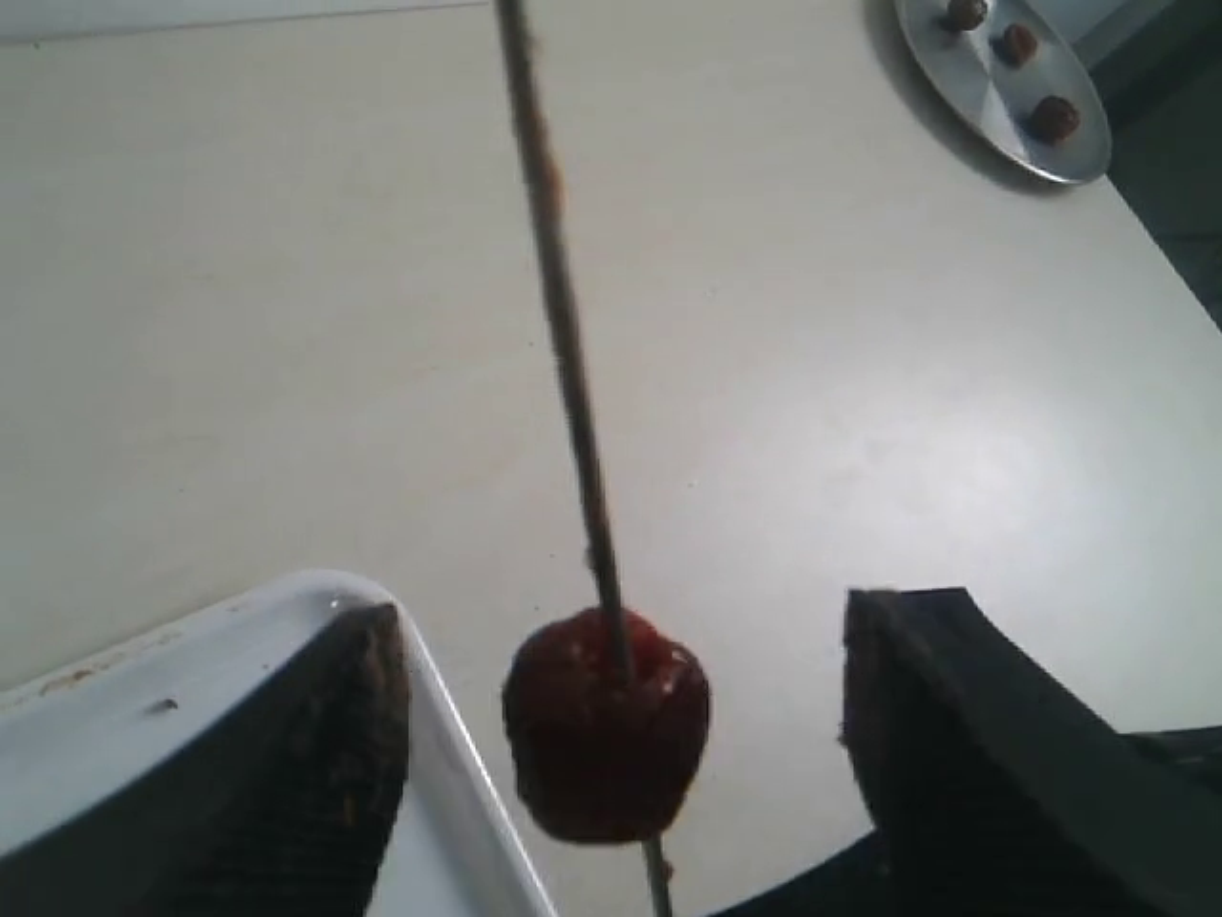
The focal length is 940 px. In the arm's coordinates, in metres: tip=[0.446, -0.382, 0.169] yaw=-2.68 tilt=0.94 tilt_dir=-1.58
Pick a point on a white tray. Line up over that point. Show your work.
White tray: at (79, 726)
Going straight down, the gripper lands at: (258, 777)
Offset right in the image ≈ -0.047 m
Offset up in the image ≈ 0.010 m
Image right, in the arm's axes = (cos(yaw), sin(yaw)) = (cos(-2.68), sin(-2.68)) = (-0.895, -0.445)
Image up, in the arm's axes = (-sin(yaw), cos(yaw)) = (0.445, -0.895)
Move = offset right * image right + offset up * image up = -0.047 * (-0.895, -0.445) + 0.010 * (0.445, -0.895) = (0.047, 0.012) m
Goal = tip + move = (0.446, -0.382) + (0.047, 0.012) = (0.493, -0.370) m
Length of the move = sqrt(0.047^2 + 0.012^2) = 0.049 m
Lined up before moving (within 0.02 m)? 0.049 >= 0.02, so no
